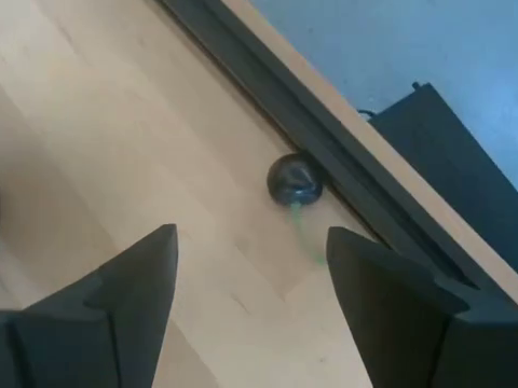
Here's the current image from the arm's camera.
Prompt: which way to nudge the arm for the dark berry, left or right
1. right
2. left
Response: 1

Prompt: By how much should the gripper move forward to bring its tips level with the dark berry?
1. 3.8 cm
2. 7.7 cm
3. 2.6 cm
4. 5.4 cm
Response: 4

Prompt: How much up-down offset separates the dark berry from the TCP's approach line in the tool frame?
Response: Up by 0.6 cm

